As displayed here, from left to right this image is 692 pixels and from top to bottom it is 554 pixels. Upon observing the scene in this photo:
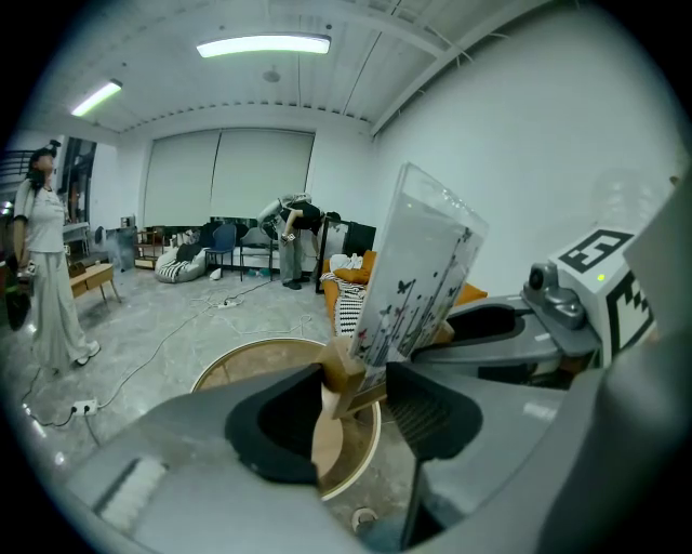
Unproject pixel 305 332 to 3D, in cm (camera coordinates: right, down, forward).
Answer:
(-38.8, 47.0, 137.9)

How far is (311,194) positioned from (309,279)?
1372 mm

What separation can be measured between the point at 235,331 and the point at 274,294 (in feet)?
2.65

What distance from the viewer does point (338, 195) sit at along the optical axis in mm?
2355

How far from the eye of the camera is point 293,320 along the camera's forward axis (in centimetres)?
151.2

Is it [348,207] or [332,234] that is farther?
[348,207]

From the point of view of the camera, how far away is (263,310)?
158.0cm

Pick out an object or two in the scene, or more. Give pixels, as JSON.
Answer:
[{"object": "clear panel", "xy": [416, 277]}]

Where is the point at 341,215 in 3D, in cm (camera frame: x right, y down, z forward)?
(-12.7, -100.3, 244.8)

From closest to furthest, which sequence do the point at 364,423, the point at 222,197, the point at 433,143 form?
1. the point at 364,423
2. the point at 433,143
3. the point at 222,197

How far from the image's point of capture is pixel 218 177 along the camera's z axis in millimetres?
2094

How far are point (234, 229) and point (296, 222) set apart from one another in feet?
4.34

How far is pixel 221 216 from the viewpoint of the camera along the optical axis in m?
2.33

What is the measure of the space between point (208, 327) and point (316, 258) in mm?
1876

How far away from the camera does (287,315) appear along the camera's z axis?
5.174 ft

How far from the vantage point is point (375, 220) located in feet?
7.16

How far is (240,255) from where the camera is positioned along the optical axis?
218.3 centimetres
